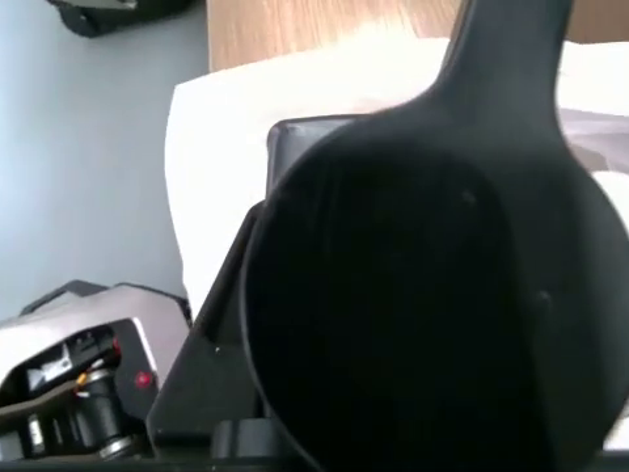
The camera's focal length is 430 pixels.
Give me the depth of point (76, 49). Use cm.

150.6 cm

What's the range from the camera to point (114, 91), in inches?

54.5 in

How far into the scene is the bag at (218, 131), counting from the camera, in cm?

24.9 cm

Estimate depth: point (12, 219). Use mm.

1288 mm

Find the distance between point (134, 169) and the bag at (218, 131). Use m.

1.118 m

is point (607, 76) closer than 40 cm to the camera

yes

